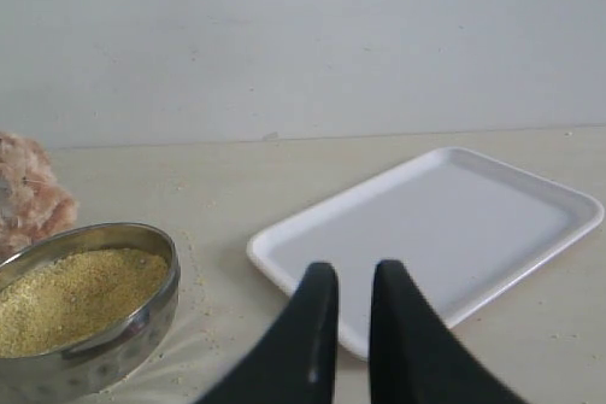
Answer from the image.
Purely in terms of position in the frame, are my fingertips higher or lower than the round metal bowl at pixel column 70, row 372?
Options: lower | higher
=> higher
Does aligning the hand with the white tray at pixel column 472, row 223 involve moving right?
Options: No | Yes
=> Yes
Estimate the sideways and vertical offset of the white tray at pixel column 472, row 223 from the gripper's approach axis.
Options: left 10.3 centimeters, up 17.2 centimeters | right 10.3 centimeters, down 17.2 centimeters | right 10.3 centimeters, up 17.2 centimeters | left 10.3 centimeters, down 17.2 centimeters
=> right 10.3 centimeters, down 17.2 centimeters
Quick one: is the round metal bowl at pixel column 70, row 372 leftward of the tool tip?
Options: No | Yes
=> Yes
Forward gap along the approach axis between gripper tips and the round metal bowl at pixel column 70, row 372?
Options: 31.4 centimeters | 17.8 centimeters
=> 17.8 centimeters
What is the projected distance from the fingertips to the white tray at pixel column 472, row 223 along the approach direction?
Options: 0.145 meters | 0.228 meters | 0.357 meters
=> 0.357 meters
